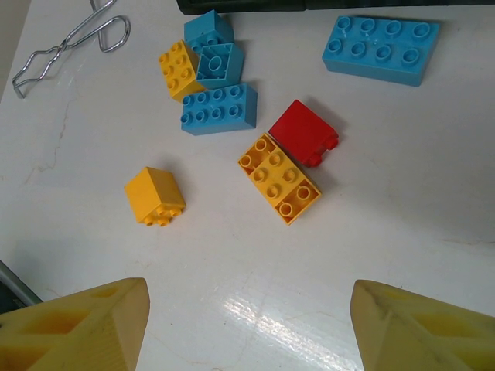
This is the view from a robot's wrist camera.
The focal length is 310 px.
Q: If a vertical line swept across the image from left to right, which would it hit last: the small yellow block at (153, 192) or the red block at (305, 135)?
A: the red block
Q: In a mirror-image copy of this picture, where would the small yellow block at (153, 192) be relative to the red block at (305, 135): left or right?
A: right
